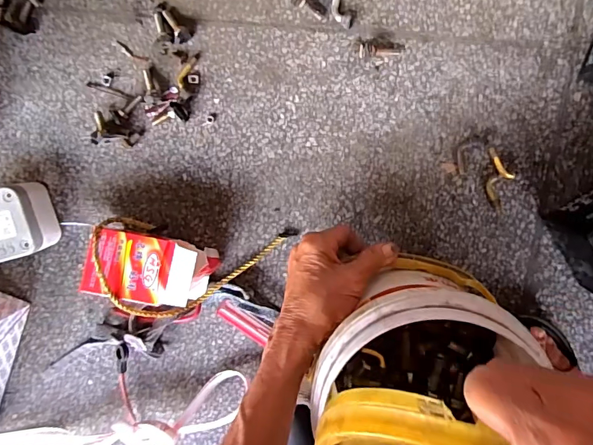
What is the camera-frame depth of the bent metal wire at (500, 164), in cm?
42.5
